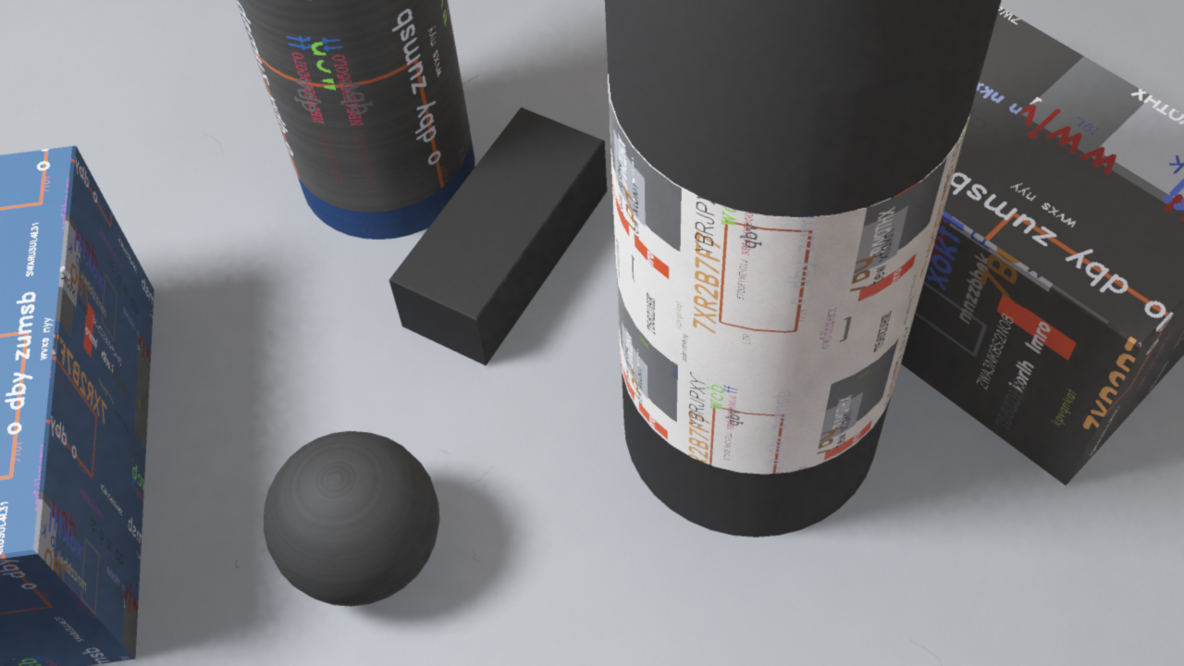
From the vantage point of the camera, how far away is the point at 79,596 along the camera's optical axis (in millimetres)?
347

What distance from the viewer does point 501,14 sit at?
1.689 feet

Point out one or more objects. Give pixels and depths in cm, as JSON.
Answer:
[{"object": "ball", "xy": [351, 518], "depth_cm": 35.6}]

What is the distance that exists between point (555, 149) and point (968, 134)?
132 millimetres

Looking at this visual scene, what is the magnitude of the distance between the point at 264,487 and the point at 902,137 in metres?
0.234

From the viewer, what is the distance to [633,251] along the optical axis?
31.5 centimetres

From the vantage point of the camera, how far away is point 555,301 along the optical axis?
1.458ft

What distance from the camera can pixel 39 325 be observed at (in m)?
0.358

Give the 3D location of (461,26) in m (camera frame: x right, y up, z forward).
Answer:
(-0.048, 0.113, 0.512)

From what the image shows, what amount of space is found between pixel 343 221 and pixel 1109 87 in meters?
0.238

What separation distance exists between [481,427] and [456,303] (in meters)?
0.039

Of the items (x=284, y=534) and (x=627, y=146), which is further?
(x=284, y=534)

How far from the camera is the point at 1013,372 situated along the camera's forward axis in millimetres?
384

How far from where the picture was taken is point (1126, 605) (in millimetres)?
382

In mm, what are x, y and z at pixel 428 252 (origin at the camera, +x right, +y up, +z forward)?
(-50, 25, 423)

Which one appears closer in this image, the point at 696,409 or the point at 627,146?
the point at 627,146

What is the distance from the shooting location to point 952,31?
9.55 inches

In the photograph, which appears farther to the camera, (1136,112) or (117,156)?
(117,156)
